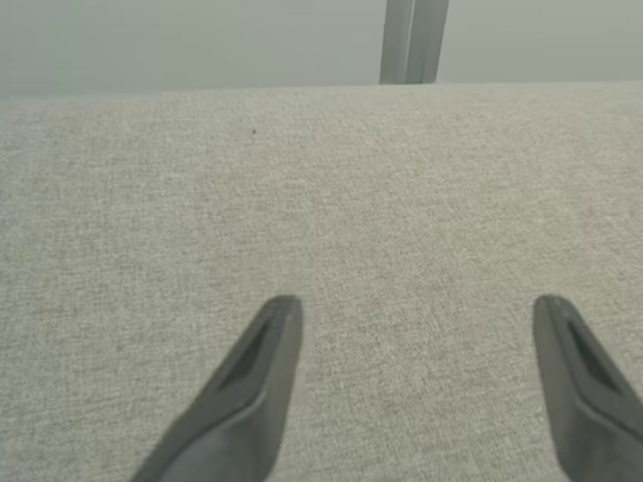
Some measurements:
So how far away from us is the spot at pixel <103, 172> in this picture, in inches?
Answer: 10.4 inches
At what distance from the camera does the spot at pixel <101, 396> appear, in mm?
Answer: 169 millimeters
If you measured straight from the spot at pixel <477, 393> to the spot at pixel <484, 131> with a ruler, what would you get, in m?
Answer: 0.185 meters
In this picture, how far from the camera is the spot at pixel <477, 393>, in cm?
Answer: 17.1 centimeters
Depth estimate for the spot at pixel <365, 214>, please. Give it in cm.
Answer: 24.2 centimeters
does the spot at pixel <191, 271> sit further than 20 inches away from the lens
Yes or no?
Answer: no
